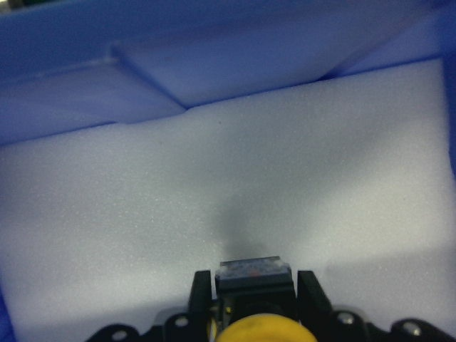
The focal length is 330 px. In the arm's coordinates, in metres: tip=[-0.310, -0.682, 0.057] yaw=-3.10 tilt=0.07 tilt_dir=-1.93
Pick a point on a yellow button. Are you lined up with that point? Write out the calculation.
Yellow button: pixel (265, 327)
Spot straight below the gripper: (253, 290)
Offset right in the image ≈ 0.000 m
Offset up in the image ≈ 0.005 m (measured in the arm's xy plane; from this camera angle, the point appears below the landing spot)
Image right, in the arm's axes = (cos(yaw), sin(yaw)) = (cos(-3.10), sin(-3.10)) = (-0.999, -0.042)
Image up, in the arm's axes = (-sin(yaw), cos(yaw)) = (0.042, -0.999)
Move = offset right × image right + offset up × image up = 0.000 × (-0.999, -0.042) + 0.005 × (0.042, -0.999) = (0.000, -0.005) m
Goal = tip + move = (-0.310, -0.682) + (0.000, -0.005) = (-0.310, -0.687) m
Length of the move = √(0.000² + (-0.005)²) = 0.005 m
Lined up (within 0.02 m)? 0.005 < 0.02, so yes
